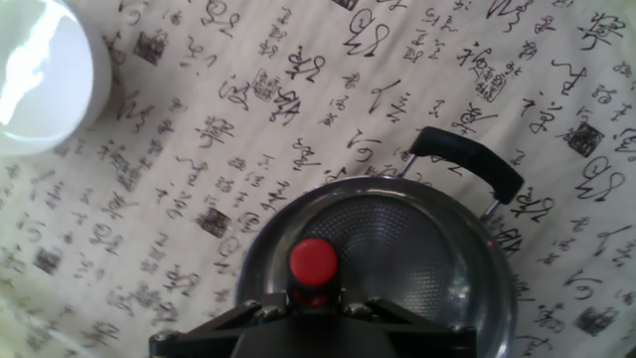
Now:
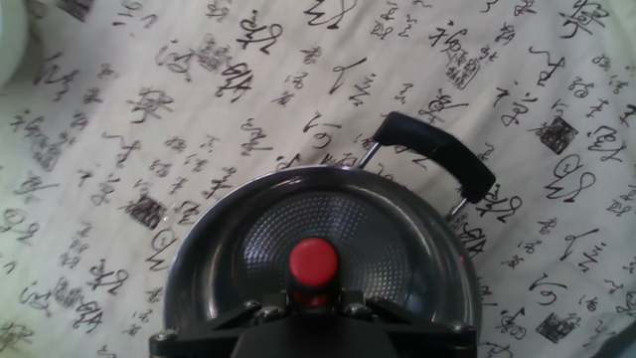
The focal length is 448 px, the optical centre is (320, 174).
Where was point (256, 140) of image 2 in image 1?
[306, 157]
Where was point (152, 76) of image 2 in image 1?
[215, 107]
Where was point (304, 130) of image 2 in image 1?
[348, 146]
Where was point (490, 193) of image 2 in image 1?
[523, 195]
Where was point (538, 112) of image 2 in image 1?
[564, 119]
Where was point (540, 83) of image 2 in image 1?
[564, 92]
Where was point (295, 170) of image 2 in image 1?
[342, 181]
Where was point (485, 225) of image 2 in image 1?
[520, 225]
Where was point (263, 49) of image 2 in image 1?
[309, 78]
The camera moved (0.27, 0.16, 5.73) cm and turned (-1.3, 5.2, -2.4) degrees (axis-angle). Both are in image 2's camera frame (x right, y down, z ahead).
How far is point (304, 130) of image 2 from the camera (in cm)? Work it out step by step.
Same point in image 1: (348, 146)
Lens distortion: small
Corrected for the turn = (348, 146) rotated by (1.3, -5.2, 2.4) degrees = (309, 136)
Shift in y = 136 - 130 = 6 px, too small to triangulate
Depth by eye ≈ 45.9 cm
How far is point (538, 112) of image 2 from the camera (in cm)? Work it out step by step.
Same point in image 1: (564, 119)
Lens distortion: small
Corrected for the turn = (564, 119) rotated by (1.3, -5.2, 2.4) degrees = (516, 120)
Shift in x = 516 - 538 = -22 px
Pixels from centre = 516 - 320 = 196 px
Depth = (focal length × move right - pixels from centre × move ahead) / shift = (448 × 0.27 - 196 × 5.73) / (-22) = (120.96 - 1123.08) / (-22) = -1002.12 / (-22) = 45.6 cm
